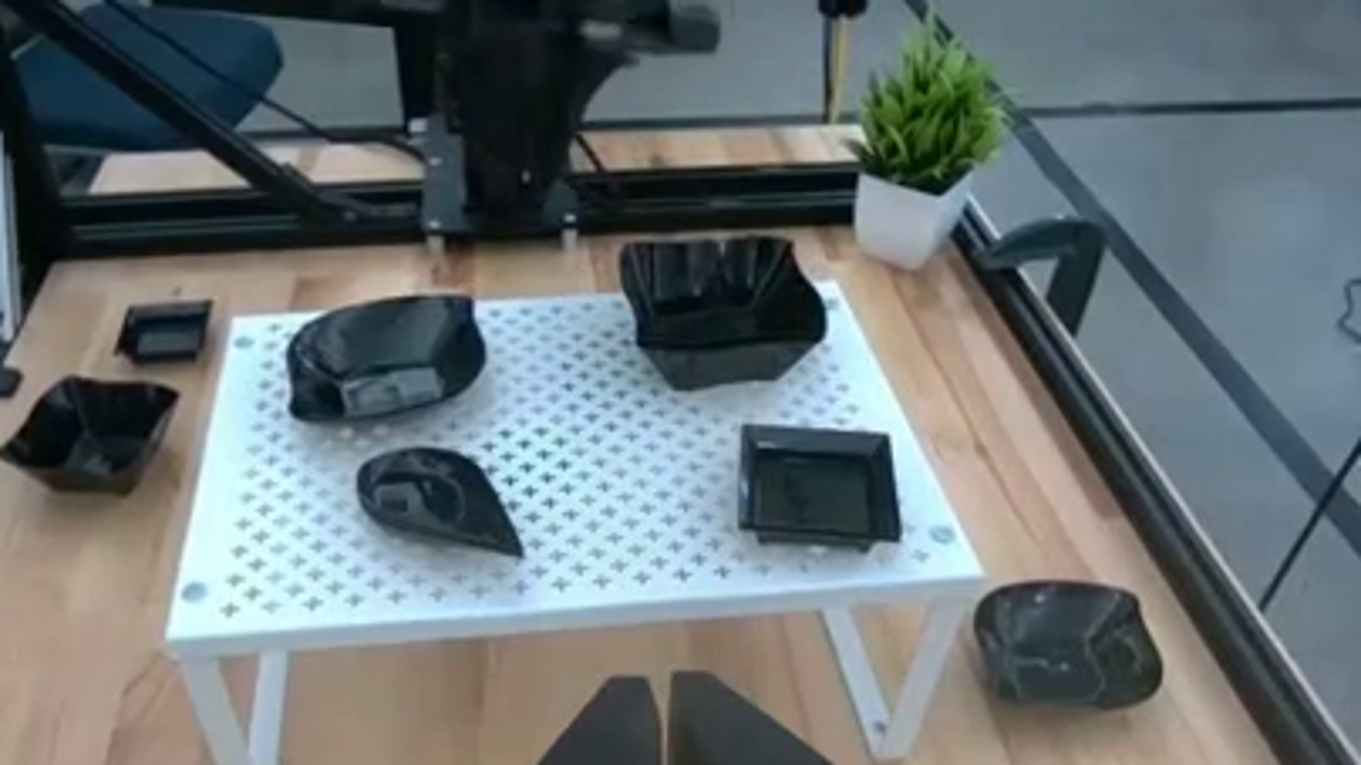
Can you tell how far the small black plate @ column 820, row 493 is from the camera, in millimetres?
about 438 millimetres
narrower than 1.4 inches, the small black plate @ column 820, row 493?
no
